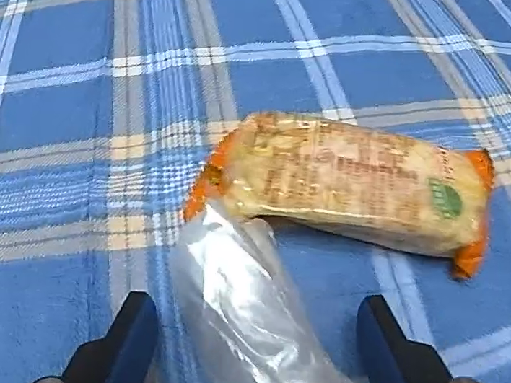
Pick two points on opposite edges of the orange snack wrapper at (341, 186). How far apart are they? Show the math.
True size ≈ 9.6 cm
Edge pixels: (209, 158), (487, 218)
Size in pixels = √((487 - 209)² + (218 - 158)²) = 284 px
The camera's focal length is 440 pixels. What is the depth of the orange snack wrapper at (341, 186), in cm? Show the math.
Distance = focal length · true size / size in pixels = 440 · 9.6 / 284 = 14.9 cm
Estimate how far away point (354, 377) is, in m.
0.12
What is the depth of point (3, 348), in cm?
11.8
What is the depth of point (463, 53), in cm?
21.3
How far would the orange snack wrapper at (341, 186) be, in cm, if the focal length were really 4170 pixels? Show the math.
Distance = focal length · true size / size in pixels = 4170 · 9.6 / 284 = 141.0 cm
